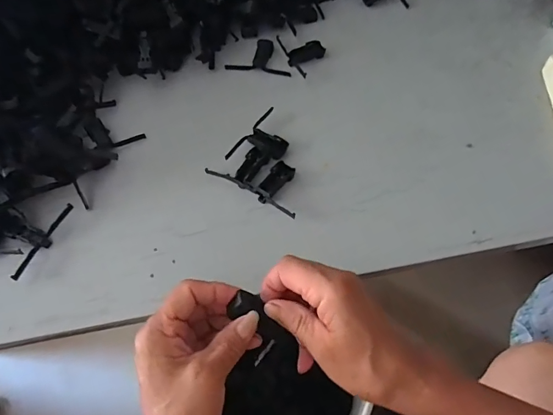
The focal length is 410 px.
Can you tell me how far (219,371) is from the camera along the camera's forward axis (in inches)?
10.11

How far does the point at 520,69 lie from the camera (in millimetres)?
497

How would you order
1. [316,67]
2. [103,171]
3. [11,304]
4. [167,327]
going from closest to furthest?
1. [167,327]
2. [11,304]
3. [103,171]
4. [316,67]

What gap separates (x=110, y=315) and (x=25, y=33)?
32.7cm

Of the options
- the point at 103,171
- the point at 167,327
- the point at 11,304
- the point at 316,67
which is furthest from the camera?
the point at 316,67

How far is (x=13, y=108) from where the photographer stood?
441 mm

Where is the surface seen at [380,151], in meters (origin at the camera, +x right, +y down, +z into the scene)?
(0.112, -0.060, 0.436)

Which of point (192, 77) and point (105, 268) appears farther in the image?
point (192, 77)

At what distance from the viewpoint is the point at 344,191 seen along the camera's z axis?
0.411m

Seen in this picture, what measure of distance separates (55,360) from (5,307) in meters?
0.644

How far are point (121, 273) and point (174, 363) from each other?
0.526 ft

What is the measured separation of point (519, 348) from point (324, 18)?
45.8 centimetres

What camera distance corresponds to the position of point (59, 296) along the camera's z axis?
377 millimetres

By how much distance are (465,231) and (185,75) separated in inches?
14.83

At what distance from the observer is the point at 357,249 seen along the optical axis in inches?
15.06

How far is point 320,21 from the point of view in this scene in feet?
1.816

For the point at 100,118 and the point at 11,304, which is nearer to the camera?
the point at 11,304

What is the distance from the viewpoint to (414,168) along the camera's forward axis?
1.396ft

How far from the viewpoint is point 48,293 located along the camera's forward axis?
37.7 centimetres

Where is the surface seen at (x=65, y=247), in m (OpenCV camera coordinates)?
(-0.210, 0.040, 0.403)

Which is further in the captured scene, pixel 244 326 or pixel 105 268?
pixel 105 268

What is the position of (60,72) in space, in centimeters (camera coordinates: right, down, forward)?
(-25.5, -15.9, 47.9)

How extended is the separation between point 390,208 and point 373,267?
6.6 centimetres
